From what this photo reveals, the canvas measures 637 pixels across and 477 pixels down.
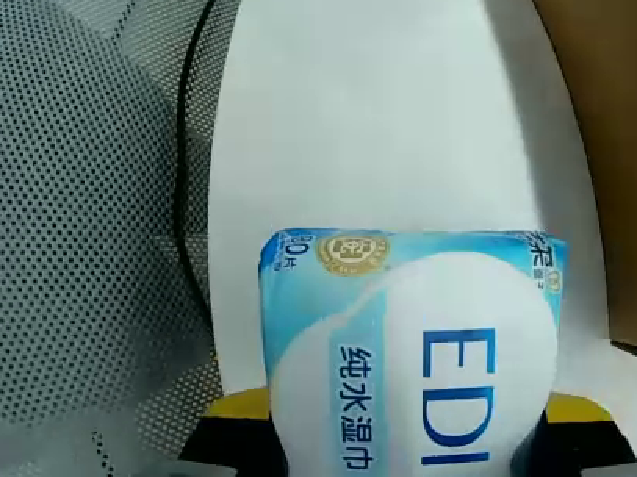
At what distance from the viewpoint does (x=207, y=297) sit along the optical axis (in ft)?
0.490

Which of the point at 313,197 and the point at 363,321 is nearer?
the point at 363,321

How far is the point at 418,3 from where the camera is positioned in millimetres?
141

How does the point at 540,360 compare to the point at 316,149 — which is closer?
the point at 540,360

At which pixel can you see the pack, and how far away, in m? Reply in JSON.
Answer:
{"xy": [412, 404], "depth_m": 0.068}

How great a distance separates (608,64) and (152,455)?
0.870 feet

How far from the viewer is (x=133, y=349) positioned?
0.125 metres

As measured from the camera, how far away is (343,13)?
0.487 ft

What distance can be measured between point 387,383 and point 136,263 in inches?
4.85

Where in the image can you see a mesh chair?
(44, 224)

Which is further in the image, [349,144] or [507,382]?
[349,144]

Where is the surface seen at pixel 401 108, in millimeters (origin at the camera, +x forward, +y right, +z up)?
(135, 35, 58)

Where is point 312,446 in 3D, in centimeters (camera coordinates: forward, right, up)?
(7.1, -0.4, -5.2)

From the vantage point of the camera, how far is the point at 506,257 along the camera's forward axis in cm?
7.5

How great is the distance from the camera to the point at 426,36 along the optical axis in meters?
0.138

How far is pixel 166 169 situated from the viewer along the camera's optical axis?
156 mm

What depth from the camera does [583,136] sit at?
0.117m

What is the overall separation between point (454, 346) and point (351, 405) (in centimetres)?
2.8

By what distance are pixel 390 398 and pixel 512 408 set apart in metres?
0.031
